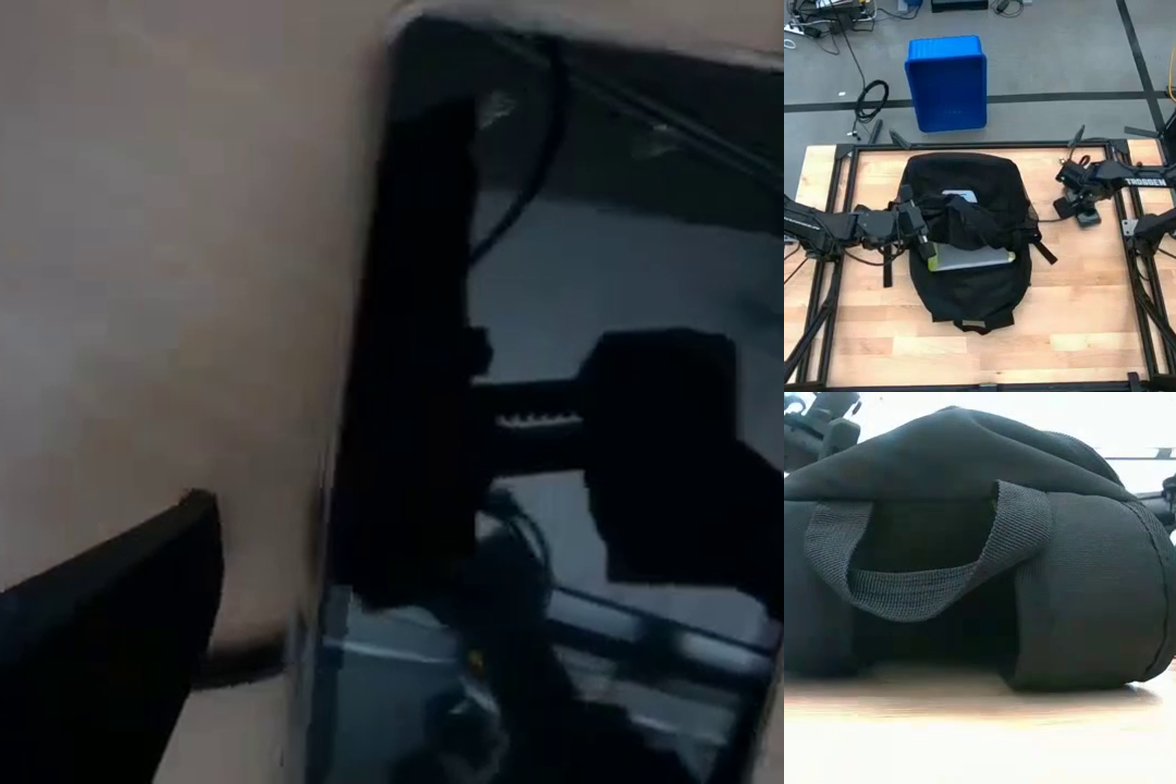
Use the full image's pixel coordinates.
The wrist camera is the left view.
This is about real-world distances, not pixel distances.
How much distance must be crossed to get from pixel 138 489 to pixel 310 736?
46 millimetres

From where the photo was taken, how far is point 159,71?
99 millimetres

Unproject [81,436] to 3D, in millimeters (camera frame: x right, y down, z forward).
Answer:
(-46, 7, 108)

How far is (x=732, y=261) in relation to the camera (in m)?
0.099

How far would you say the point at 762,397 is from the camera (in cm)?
10.3

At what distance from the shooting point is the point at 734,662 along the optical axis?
4.31 inches

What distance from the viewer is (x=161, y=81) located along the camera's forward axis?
0.325ft

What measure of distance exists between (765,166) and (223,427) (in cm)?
8.7

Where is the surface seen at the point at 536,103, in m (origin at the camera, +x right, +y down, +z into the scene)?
(0.020, -0.039, 0.095)

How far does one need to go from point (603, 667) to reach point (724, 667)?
2.0cm

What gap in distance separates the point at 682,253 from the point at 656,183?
0.034 feet

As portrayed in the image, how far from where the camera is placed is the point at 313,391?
0.351 feet

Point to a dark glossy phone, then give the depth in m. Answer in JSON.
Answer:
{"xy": [600, 373], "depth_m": 0.101}

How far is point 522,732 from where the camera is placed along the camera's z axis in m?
0.109

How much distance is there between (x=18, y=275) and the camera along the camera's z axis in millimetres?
103
